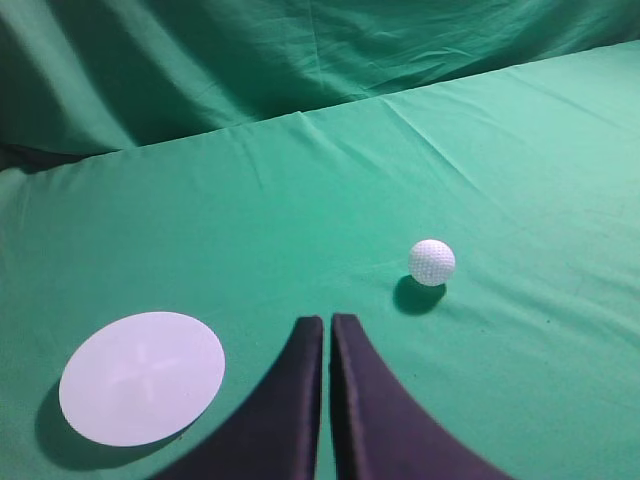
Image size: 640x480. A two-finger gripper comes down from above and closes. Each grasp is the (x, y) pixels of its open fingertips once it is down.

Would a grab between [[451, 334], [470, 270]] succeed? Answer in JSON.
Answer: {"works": false, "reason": "slips"}

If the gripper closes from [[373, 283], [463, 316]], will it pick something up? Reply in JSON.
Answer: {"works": false, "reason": "misses"}

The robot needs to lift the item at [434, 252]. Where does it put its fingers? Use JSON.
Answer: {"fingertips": [[382, 269], [480, 282]]}

